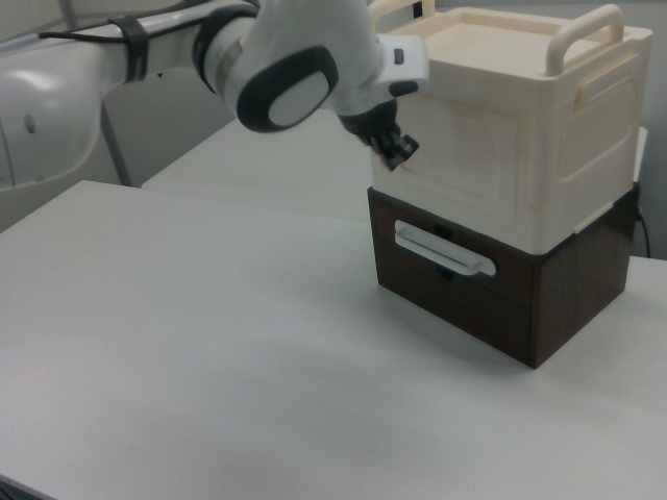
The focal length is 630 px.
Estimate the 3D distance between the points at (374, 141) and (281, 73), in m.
0.226
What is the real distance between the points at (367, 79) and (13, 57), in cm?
34.6
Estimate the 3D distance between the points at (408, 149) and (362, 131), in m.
0.067
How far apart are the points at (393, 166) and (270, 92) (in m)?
0.318
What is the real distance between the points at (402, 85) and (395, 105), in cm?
7.1
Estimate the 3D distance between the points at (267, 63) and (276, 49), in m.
0.016
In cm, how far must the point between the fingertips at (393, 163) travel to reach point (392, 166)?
1.4
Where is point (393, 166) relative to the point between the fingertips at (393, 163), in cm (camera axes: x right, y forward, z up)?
-0.1, -1.4, -0.6
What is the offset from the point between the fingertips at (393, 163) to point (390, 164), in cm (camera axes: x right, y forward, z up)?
-0.6, -2.0, -0.4
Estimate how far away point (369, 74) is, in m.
0.686
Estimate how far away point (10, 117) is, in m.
0.490
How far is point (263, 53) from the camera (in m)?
0.609
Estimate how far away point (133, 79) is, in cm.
65.6
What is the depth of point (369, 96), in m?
0.710
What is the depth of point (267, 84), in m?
0.613
